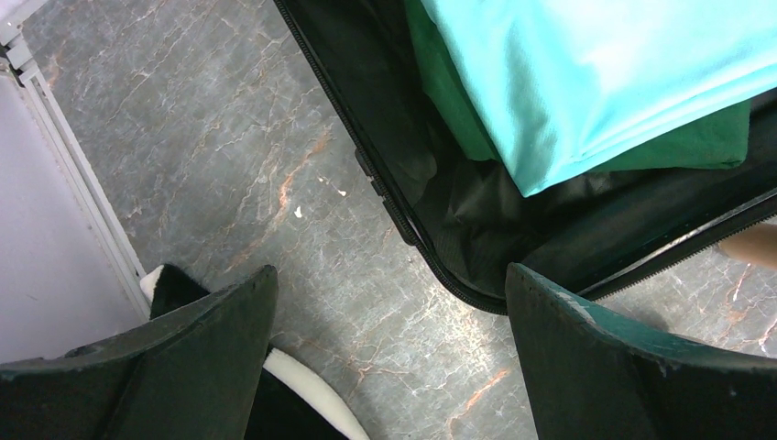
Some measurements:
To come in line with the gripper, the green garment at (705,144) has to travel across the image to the left.
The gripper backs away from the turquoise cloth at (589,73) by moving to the left.
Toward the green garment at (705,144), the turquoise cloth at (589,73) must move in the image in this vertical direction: down.
